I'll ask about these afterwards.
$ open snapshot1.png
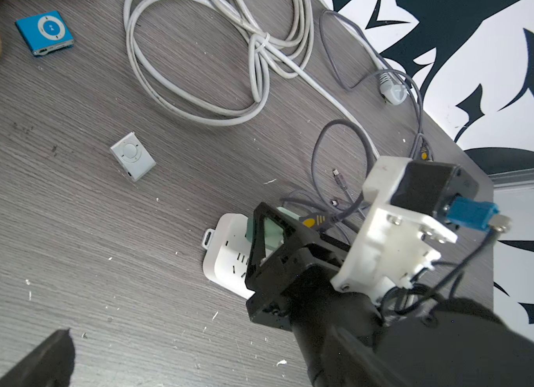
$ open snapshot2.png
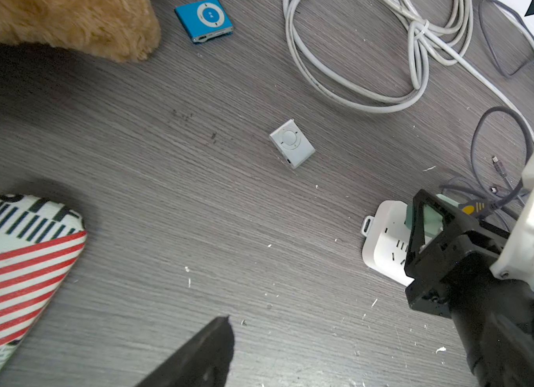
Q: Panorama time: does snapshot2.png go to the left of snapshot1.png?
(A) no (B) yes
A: (B)
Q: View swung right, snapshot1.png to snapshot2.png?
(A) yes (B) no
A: (B)
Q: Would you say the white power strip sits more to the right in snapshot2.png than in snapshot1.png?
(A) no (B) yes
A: (B)
